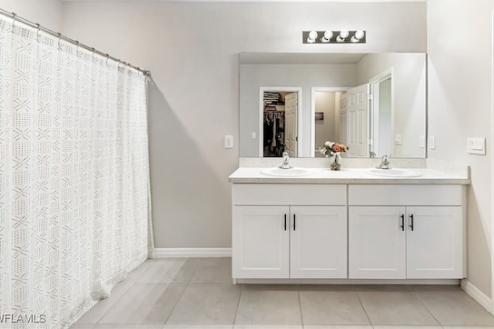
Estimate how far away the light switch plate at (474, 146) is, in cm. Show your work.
Edges: (466, 146), (485, 146)
True size ≈ 13.3 cm
Apparent size = 485 - 466 = 19 px
Focal length ≈ 320 px
Distance from the camera = focal length · true size / apparent size = 320 · 13.3 / 19 = 224.0 cm
